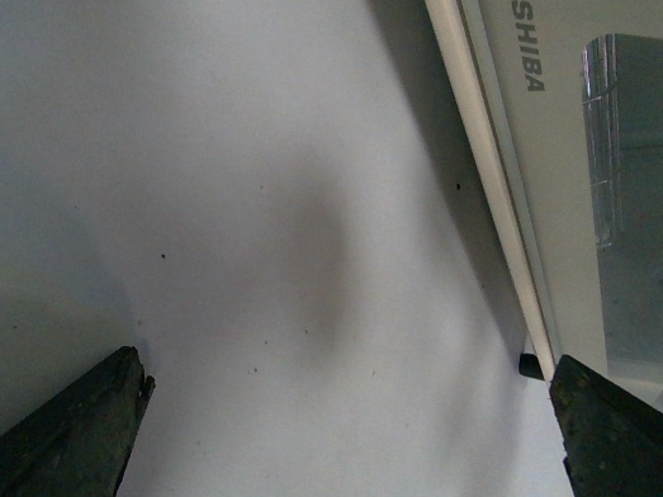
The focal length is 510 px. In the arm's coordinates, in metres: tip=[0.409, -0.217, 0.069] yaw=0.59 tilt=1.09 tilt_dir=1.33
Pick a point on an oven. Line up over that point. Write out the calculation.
Oven: pixel (545, 155)
Spot straight below the gripper: (225, 361)
Gap right in the image ≈ 0.096 m
Gap up in the image ≈ 0.070 m
Image right, in the arm's axes = (cos(yaw), sin(yaw)) = (cos(0.59), sin(0.59)) = (0.831, 0.556)
Image up, in the arm's axes = (-sin(yaw), cos(yaw)) = (-0.556, 0.831)
Move = gap right × image right + gap up × image up = 0.096 × (0.831, 0.556) + 0.070 × (-0.556, 0.831) = (0.041, 0.112) m
Goal = tip + move = (0.409, -0.217) + (0.041, 0.112) = (0.450, -0.105) m
Distance to move = √(0.041² + 0.112²) = 0.119 m
Lined up already (within 0.02 m)? 0.119 ≥ 0.02, so no
